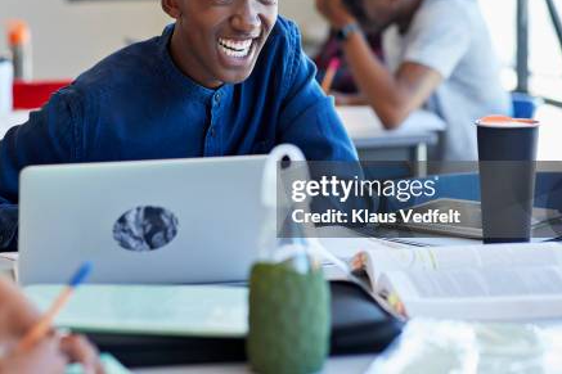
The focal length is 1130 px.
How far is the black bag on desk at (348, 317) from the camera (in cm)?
123.2
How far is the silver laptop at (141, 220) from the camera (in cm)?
137.1
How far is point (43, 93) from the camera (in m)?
3.730
